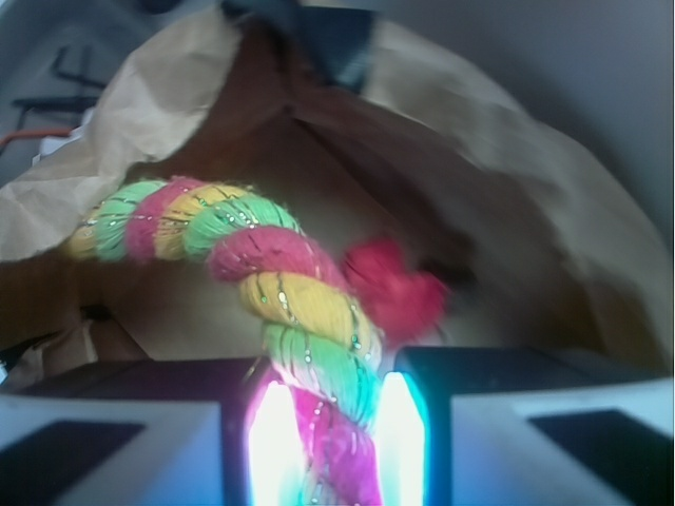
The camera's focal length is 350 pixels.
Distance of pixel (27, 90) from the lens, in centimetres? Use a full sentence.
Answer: Relative to the camera, pixel (27, 90) sits at a depth of 29.4 cm.
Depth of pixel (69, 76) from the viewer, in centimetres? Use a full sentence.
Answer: Pixel (69, 76) is at a depth of 29.4 cm.
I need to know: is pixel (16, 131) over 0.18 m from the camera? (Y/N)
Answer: Y.
